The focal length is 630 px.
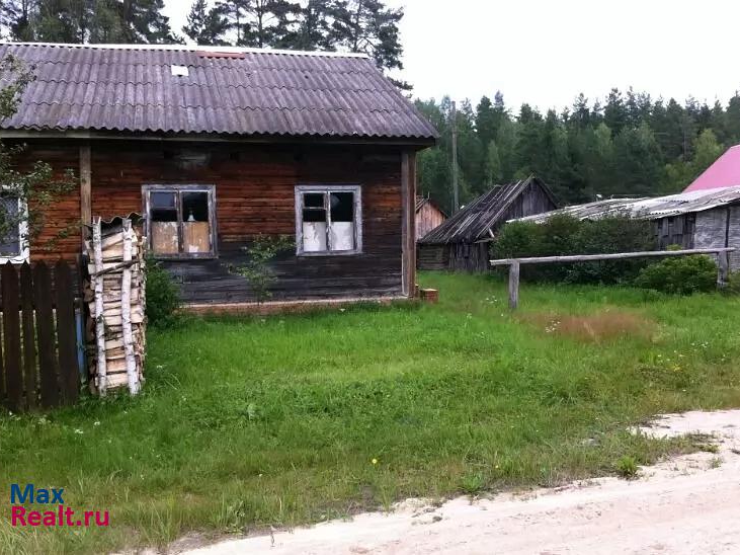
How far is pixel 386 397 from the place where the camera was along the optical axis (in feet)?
20.7

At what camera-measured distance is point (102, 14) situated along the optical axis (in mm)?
30784

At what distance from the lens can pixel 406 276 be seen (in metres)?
13.2

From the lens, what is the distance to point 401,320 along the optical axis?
10840mm

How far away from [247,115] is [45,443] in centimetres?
846

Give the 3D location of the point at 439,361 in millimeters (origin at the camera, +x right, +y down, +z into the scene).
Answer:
(864, 1032, 7720)

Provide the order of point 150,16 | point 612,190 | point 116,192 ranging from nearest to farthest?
point 116,192 < point 150,16 < point 612,190

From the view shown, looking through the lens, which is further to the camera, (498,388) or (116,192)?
(116,192)

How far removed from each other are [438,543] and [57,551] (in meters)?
2.12

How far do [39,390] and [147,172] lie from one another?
269 inches

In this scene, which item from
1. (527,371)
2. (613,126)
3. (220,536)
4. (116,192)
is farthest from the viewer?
(613,126)

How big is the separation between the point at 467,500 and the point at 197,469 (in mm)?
1984

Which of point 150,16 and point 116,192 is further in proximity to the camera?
point 150,16

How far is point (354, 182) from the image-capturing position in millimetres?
12885

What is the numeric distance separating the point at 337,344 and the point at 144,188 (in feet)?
18.6

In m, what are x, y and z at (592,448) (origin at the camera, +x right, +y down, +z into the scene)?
(1.79, 1.37, 5.01)

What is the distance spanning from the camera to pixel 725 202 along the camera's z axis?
17.1 m

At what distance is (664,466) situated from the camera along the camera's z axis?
15.5ft

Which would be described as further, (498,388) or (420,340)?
(420,340)

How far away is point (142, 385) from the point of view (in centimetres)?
666

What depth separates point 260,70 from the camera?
15.0 metres

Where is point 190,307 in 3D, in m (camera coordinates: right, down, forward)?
(-3.41, 0.57, 11.92)

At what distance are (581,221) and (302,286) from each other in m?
10.0
